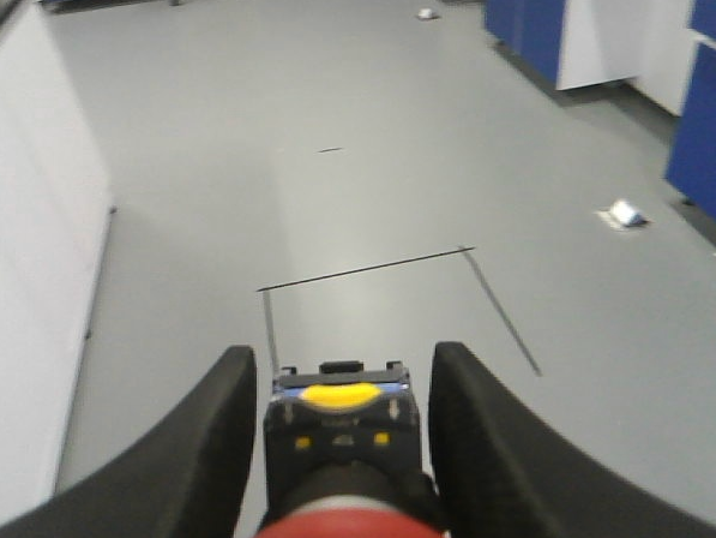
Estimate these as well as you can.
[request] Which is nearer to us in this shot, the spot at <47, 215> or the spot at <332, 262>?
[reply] The spot at <47, 215>
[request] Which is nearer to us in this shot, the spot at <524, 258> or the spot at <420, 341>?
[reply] The spot at <420, 341>
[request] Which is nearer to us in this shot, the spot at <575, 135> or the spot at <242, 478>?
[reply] The spot at <242, 478>
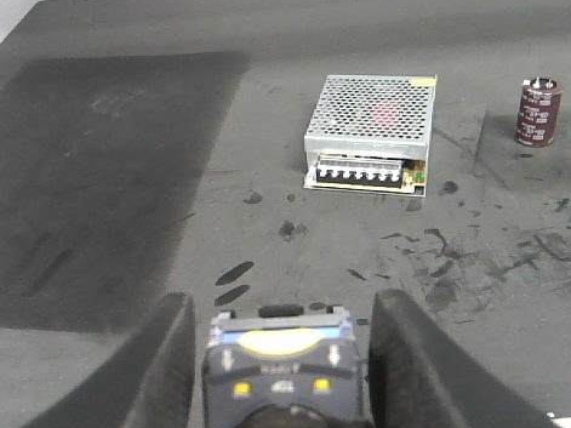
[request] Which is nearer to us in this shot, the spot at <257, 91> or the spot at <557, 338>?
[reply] The spot at <557, 338>
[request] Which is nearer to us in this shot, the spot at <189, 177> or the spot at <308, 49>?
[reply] The spot at <189, 177>
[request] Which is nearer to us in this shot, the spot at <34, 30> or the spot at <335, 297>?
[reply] The spot at <335, 297>
